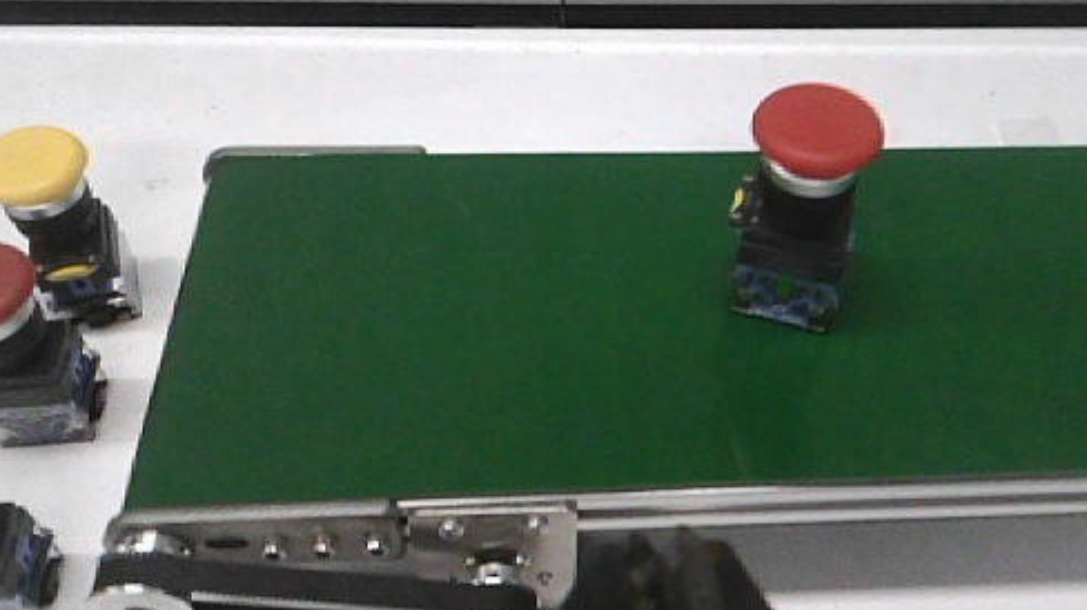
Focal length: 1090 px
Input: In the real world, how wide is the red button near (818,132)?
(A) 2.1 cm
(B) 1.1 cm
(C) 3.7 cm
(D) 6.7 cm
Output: (C) 3.7 cm
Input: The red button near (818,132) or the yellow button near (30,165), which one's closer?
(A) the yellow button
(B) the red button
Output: (B) the red button
